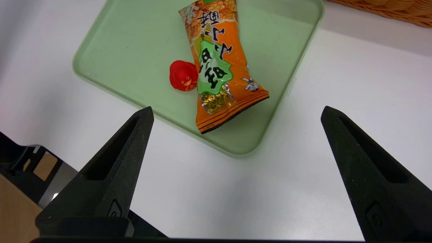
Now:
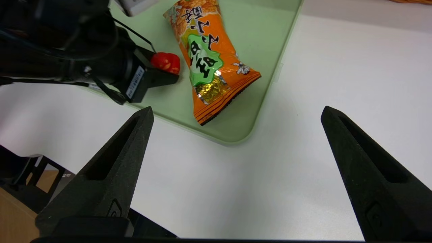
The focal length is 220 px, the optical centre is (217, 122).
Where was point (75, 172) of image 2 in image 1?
[75, 169]
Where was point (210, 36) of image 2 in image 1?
[224, 45]
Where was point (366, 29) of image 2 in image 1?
[386, 51]
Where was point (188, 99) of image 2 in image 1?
[192, 105]
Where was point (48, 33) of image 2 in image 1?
moved
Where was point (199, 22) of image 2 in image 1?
[215, 28]
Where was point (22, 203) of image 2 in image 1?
[18, 188]
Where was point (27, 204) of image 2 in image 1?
[23, 190]
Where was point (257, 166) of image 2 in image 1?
[260, 182]
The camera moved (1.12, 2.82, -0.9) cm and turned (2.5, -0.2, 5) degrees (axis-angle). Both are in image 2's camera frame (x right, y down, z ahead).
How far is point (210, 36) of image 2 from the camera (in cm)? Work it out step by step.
Match in image 1: (224, 45)
Lens distortion: small
Without the rotation = (224, 45) rotated by (-2.5, 0.2, -5) degrees = (218, 55)
Disparity in y = 55 - 36 = 19 px
Pixels from centre = 55 - 122 = -67 px
Depth = (focal length × move down - pixels from centre × move ahead) / disparity = (220 × 2.82 - (-67) × (-0.9)) / 19 = (620.4 - 60.3) / 19 = 560.1 / 19 = 29.5 cm
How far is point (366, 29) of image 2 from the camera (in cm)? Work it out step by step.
Match in image 1: (386, 51)
Lens distortion: small
Without the rotation = (386, 51) rotated by (-2.5, 0.2, -5) degrees = (378, 47)
Disparity in y = 47 - 29 = 18 px
Pixels from centre = 47 - 122 = -75 px
Depth = (focal length × move down - pixels from centre × move ahead) / disparity = (220 × 2.82 - (-75) × (-0.9)) / 18 = (620.4 - 67.5) / 18 = 552.9 / 18 = 30.7 cm
